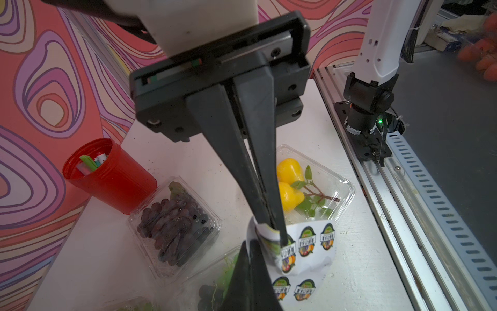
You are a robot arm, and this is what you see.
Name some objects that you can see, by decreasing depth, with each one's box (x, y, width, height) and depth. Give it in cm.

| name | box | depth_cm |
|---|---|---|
| green marker | [79, 155, 19, 17] | 38.2 |
| red plastic cup | [62, 138, 95, 76] | 37.8 |
| green leaf sprig | [290, 165, 50, 53] | 34.0 |
| clear plastic container | [128, 177, 93, 108] | 32.3 |
| dark grape bunch | [137, 182, 76, 85] | 32.0 |
| dark grape bunch | [197, 285, 26, 26] | 27.5 |

